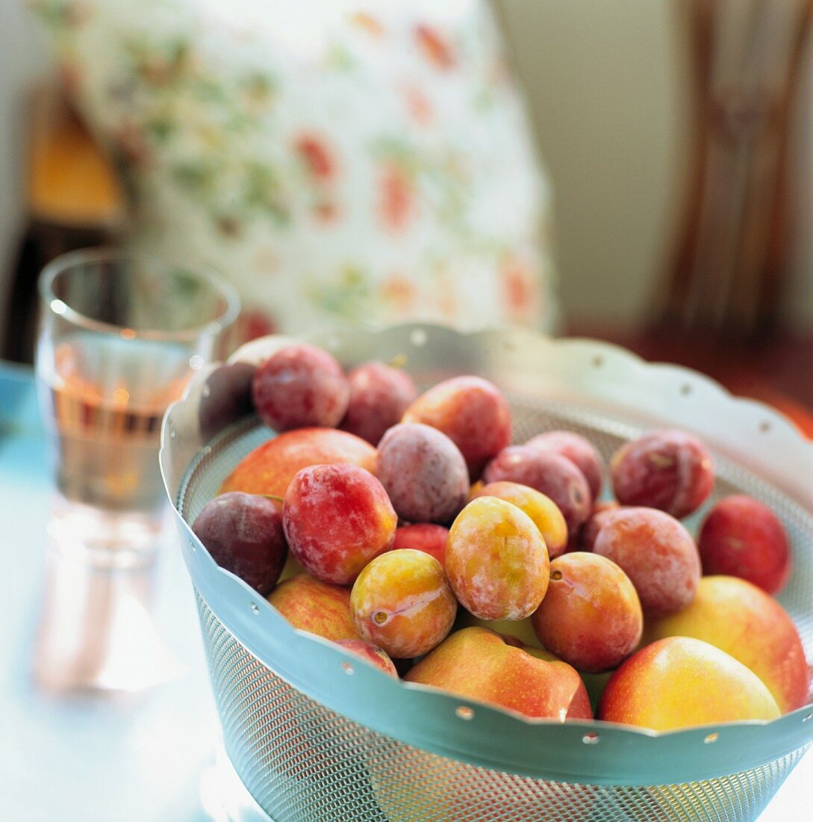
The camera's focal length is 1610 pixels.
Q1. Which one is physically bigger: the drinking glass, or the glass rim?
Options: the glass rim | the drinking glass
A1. the drinking glass

